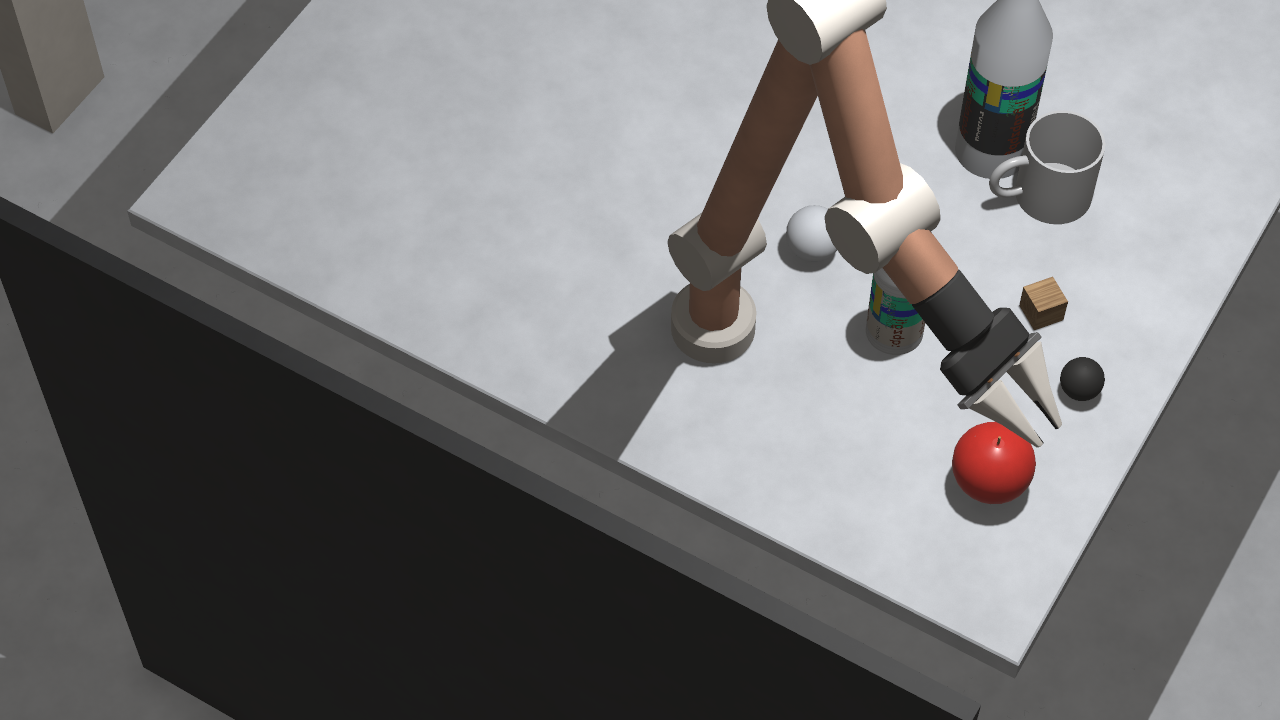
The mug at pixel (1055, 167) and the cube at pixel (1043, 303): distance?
0.19m.
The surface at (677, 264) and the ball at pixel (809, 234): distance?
0.18m.
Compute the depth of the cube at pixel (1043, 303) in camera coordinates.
2.48m.
